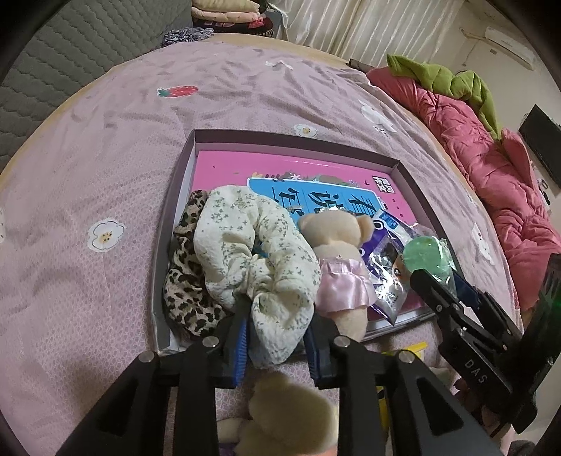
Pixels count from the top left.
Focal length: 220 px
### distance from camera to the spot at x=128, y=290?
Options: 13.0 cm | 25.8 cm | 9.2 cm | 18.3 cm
13.0 cm

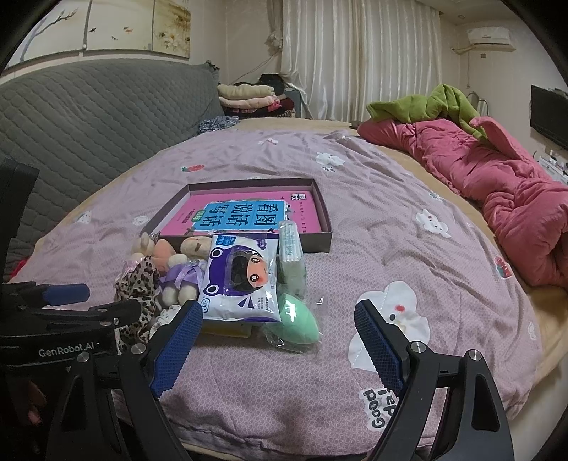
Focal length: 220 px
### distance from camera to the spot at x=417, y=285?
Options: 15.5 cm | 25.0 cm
25.0 cm

